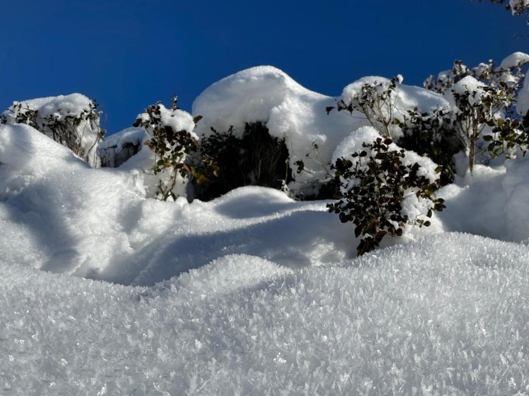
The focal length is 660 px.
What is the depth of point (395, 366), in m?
1.788
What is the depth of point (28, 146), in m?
3.299
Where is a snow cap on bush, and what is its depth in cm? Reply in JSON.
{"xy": [62, 123], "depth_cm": 395.9}
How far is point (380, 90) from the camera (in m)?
3.987
